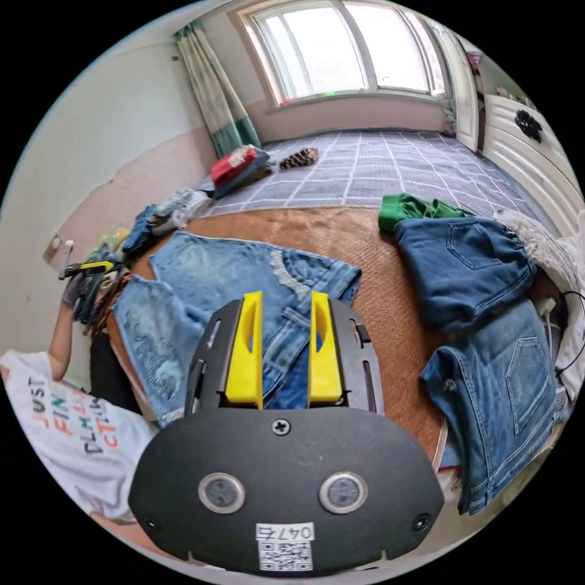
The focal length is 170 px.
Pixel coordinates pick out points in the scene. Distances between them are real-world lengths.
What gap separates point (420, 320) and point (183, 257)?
2.940ft

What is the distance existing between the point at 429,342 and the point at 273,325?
1.109ft

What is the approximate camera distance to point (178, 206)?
91.5 cm

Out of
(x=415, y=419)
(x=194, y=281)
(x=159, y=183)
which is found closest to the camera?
(x=415, y=419)

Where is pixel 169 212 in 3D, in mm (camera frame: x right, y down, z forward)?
(-834, -564, 883)

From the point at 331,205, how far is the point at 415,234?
1.228 feet

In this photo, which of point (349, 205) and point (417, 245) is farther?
point (349, 205)

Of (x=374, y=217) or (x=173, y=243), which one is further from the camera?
(x=173, y=243)

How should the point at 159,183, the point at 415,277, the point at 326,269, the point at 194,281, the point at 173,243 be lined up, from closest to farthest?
the point at 415,277 → the point at 326,269 → the point at 194,281 → the point at 173,243 → the point at 159,183

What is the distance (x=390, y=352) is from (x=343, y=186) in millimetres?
737

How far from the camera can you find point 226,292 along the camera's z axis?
0.481 m

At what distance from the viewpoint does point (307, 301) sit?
1.281ft

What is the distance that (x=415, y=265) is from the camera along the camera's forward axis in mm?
318

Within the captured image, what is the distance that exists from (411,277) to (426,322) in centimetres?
12.5

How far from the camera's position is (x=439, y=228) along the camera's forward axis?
0.324 metres

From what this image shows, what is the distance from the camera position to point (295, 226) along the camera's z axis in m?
0.591

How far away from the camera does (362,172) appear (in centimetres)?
72.7

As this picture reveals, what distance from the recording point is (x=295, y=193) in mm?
749

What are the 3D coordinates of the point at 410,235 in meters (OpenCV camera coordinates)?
(0.278, -0.150, 0.344)

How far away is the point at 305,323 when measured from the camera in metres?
0.367

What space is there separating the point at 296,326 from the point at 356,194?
608 mm

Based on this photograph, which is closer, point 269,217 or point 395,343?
point 395,343

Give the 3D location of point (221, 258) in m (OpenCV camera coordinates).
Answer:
(-0.268, -0.146, 0.588)
